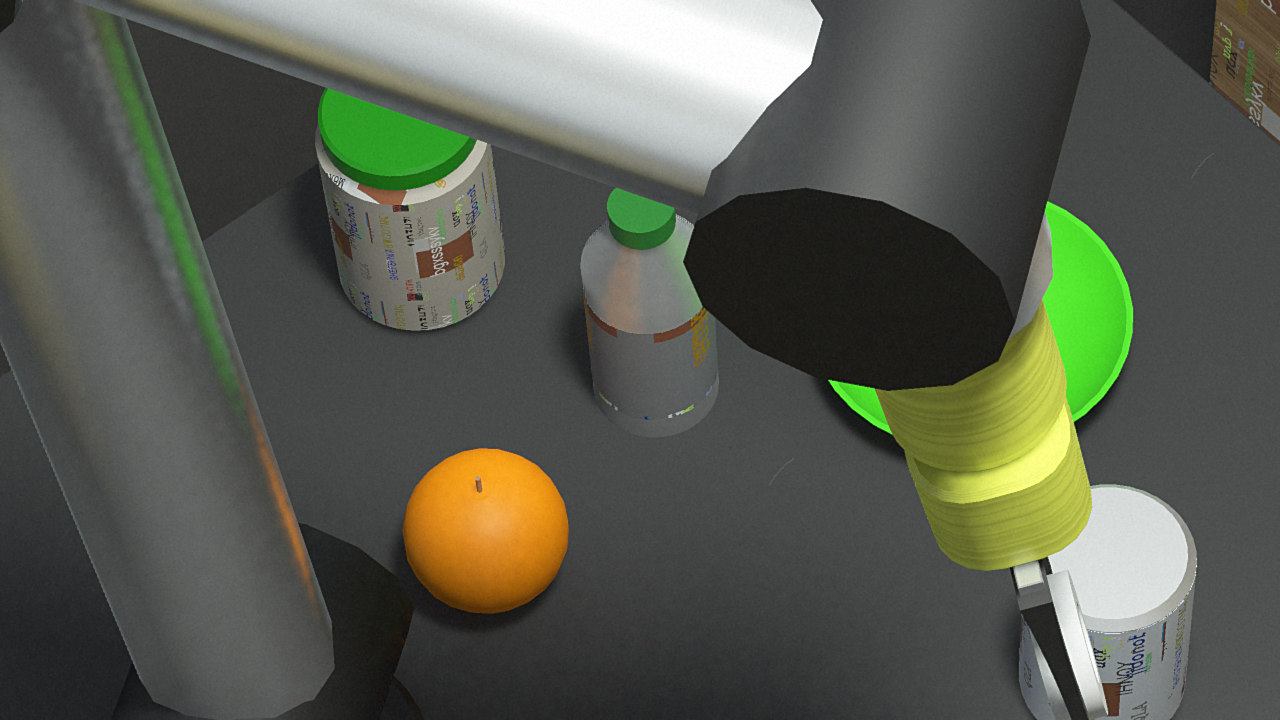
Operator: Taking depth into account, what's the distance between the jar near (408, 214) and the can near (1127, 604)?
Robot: Roughly 38 centimeters.
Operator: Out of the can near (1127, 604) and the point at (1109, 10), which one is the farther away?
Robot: The point at (1109, 10).
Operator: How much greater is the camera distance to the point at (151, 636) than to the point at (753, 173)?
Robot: Roughly 41 centimeters.
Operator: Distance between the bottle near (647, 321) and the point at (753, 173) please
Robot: Roughly 62 centimeters.
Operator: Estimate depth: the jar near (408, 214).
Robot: Roughly 209 centimeters.
